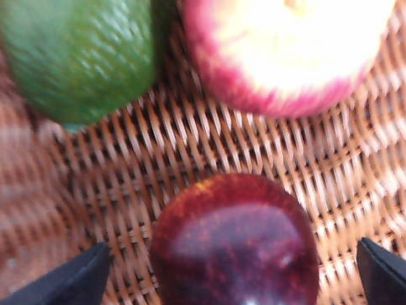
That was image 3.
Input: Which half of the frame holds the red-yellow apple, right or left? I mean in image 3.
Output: right
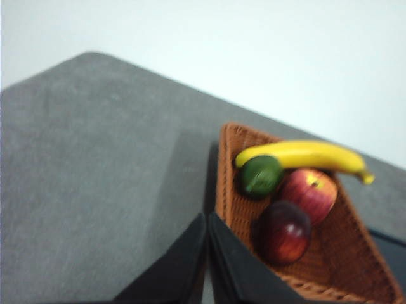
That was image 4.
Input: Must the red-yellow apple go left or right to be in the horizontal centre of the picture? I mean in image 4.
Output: left
